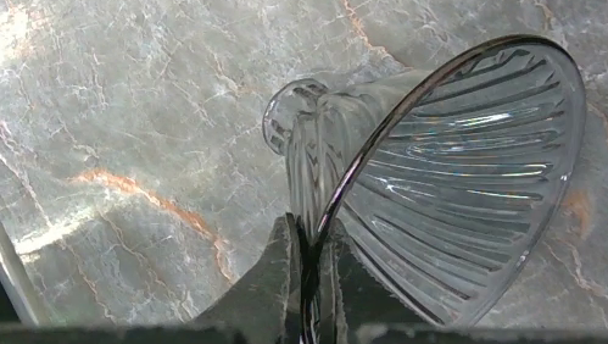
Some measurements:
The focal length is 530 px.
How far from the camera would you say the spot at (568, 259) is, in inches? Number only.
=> 8.1
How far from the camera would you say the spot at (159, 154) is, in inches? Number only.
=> 9.6
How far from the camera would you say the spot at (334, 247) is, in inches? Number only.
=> 4.6
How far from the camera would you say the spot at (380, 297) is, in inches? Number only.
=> 3.5
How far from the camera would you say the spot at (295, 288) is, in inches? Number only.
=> 3.7
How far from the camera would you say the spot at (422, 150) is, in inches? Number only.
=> 6.7
